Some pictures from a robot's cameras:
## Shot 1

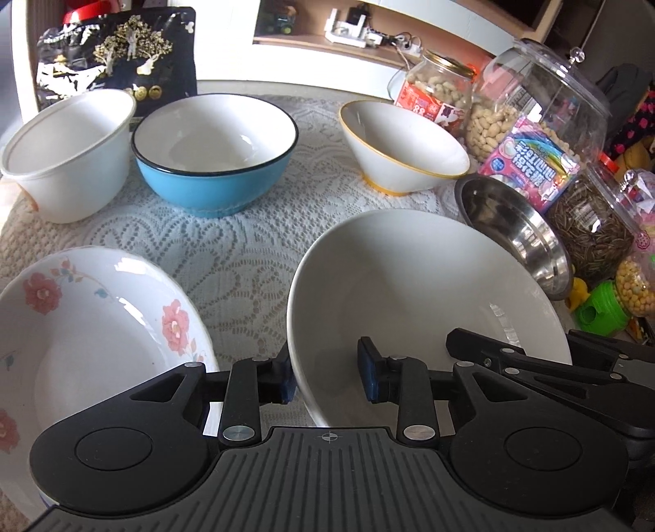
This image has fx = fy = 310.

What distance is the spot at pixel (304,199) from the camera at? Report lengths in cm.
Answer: 29.8cm
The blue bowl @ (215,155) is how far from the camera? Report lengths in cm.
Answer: 27.0cm
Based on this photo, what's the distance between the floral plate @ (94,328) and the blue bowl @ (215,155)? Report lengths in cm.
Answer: 19.2cm
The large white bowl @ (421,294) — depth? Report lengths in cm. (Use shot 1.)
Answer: 18.7cm
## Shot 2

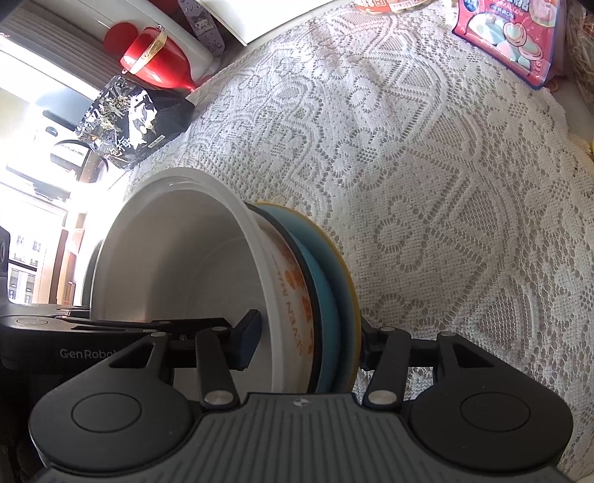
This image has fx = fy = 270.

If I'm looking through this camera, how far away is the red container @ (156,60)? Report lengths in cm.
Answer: 96.9cm
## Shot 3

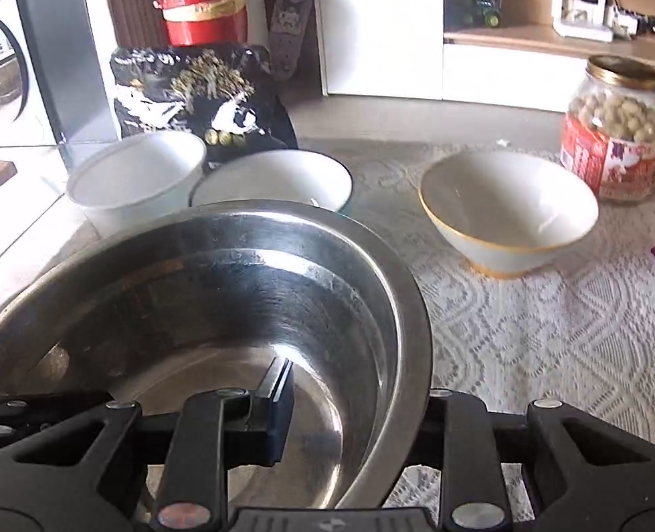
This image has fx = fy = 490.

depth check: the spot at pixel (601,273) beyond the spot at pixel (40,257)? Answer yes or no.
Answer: no
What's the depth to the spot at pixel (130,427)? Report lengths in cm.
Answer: 8.1cm
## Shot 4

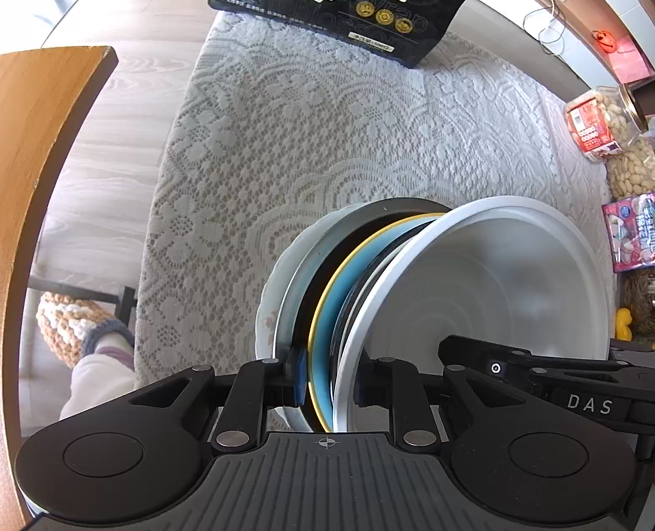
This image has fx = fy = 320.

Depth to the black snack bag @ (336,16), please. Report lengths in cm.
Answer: 23.6cm
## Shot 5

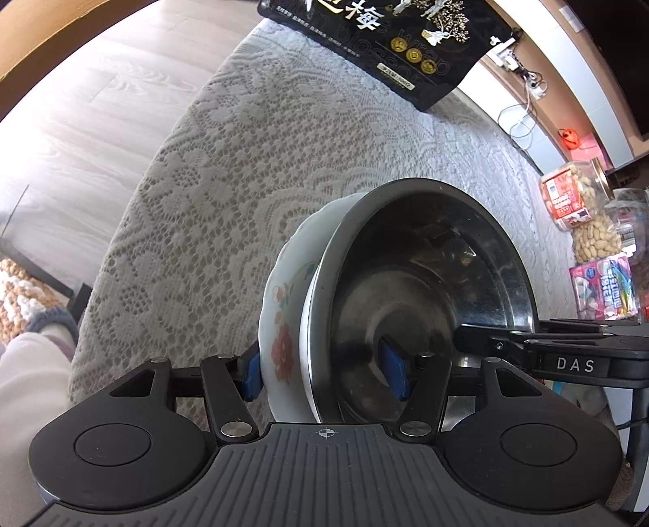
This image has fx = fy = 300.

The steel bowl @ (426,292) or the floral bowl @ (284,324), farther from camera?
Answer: the steel bowl
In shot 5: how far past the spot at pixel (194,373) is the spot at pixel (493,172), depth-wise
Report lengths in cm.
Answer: 28.5cm
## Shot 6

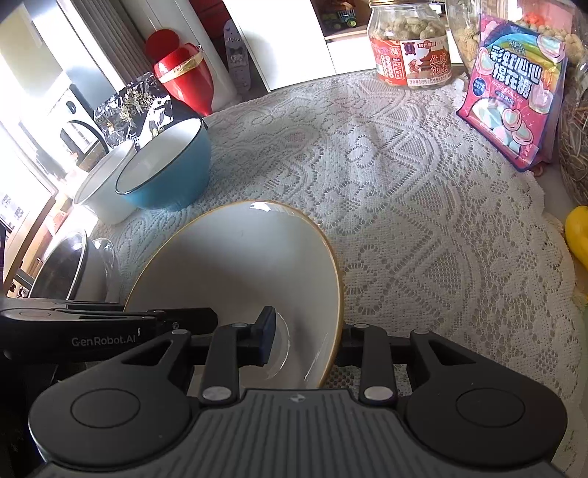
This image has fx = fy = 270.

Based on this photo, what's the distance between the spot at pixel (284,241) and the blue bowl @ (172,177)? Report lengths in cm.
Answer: 19.2cm
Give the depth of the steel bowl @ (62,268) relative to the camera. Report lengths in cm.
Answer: 26.7cm
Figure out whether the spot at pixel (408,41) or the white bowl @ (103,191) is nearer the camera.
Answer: the spot at pixel (408,41)
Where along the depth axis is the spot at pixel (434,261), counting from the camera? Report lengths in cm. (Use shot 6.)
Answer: 18.0cm
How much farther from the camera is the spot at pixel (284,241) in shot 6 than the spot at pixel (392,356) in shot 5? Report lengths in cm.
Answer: 2.7cm
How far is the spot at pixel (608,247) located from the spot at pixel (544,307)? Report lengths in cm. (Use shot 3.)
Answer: 11.7cm
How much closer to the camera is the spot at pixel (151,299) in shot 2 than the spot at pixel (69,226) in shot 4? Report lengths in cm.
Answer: 38.0cm
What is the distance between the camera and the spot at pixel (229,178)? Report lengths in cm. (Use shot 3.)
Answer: 45.7cm
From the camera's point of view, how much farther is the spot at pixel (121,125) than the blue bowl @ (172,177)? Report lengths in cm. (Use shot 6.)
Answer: 14.2cm
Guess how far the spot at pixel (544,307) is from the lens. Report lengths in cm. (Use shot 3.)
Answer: 38.3cm
